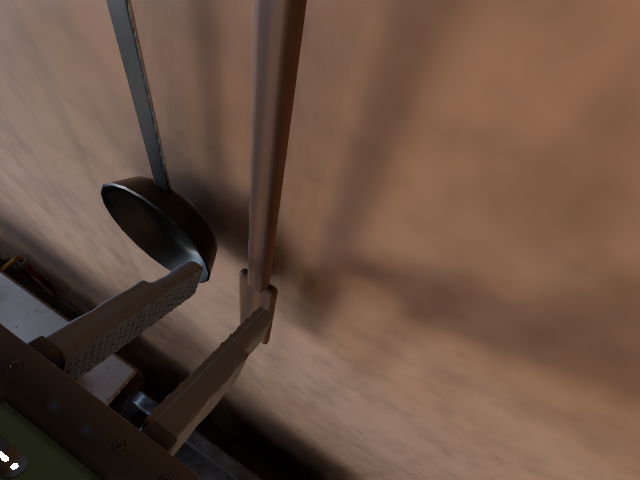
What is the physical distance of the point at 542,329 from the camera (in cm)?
22.2

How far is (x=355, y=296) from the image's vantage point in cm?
30.6

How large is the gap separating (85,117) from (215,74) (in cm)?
17.7

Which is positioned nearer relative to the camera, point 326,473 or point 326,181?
point 326,181

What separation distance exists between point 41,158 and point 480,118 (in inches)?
19.08

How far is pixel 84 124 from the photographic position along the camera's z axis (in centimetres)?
34.4

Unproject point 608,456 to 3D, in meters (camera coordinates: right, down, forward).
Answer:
(0.189, 0.142, 0.277)

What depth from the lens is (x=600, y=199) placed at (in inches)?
6.04

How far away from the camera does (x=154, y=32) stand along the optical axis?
218 millimetres

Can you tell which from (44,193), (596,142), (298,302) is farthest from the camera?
(44,193)

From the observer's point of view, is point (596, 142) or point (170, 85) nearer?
point (596, 142)

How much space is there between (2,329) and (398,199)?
17.9 centimetres

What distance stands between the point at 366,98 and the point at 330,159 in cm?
4.5

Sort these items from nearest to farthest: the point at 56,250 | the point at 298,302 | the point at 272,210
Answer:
the point at 272,210 < the point at 298,302 < the point at 56,250

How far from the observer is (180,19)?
0.20 metres

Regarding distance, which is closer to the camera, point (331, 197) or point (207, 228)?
point (331, 197)

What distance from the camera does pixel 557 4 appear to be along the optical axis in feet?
0.39

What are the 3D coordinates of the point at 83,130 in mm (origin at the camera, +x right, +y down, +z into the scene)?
(-198, -92, 354)

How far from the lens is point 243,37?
189mm

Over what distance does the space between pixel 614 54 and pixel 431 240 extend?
0.12 m

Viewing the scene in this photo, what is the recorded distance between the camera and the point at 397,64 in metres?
0.16

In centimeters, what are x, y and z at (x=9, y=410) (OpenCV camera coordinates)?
(-10.8, 5.9, 14.6)

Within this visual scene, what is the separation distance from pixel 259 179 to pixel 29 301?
3.337 feet
